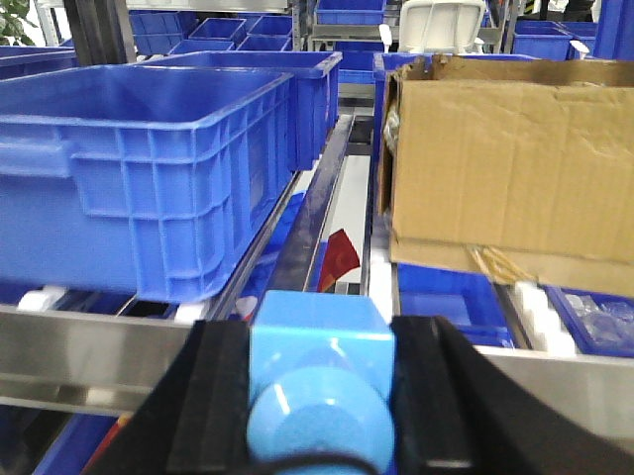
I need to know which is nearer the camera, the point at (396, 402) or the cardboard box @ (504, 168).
the point at (396, 402)
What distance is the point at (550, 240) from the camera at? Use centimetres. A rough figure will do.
47 cm
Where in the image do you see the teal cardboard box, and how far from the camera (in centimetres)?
This image doesn't seem to have a teal cardboard box in it.
